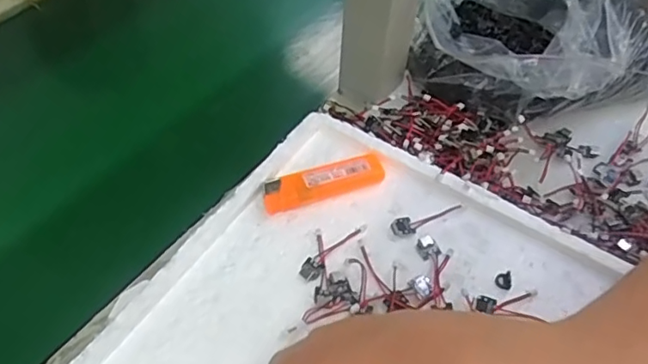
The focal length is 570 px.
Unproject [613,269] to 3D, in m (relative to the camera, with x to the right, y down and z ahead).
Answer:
(0.172, 0.053, 0.337)

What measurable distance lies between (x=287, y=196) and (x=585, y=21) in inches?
9.82

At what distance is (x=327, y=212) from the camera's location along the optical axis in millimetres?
361

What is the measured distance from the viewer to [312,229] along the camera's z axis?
1.164 feet

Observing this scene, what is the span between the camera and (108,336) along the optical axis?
1.005ft

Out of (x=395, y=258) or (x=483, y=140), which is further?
(x=483, y=140)

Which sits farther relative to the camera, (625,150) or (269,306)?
(625,150)

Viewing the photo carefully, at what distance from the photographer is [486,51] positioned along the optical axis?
42.3cm

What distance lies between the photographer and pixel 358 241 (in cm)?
34.6

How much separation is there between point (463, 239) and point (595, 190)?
0.116m

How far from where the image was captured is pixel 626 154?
16.66 inches

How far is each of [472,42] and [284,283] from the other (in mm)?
236

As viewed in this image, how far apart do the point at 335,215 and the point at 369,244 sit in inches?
1.17

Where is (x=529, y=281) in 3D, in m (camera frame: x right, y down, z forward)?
(0.122, 0.059, 0.336)

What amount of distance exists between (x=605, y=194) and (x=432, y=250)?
14.0cm

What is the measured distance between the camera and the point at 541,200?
38.9 cm

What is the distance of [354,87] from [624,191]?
211 mm

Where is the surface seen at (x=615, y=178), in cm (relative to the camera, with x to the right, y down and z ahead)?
(21.2, -0.3, 41.0)

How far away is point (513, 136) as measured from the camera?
0.418 meters

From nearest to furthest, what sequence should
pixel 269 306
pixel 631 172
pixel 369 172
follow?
pixel 269 306, pixel 369 172, pixel 631 172

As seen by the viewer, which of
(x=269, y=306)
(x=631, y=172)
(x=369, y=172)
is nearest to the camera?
(x=269, y=306)

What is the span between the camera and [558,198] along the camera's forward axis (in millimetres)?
390
